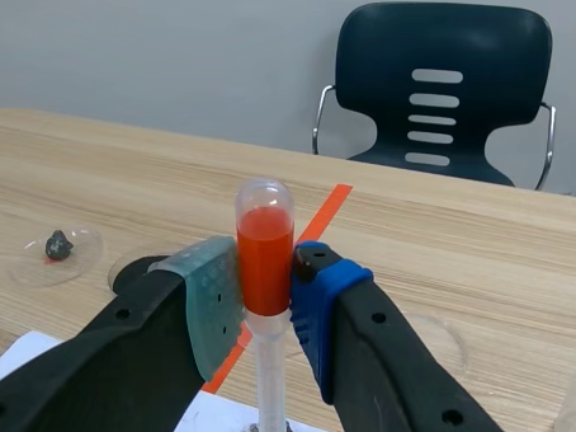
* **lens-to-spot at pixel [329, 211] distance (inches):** 22.3
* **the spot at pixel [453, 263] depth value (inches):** 18.8
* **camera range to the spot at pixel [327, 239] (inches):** 20.5
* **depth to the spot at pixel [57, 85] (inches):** 46.5
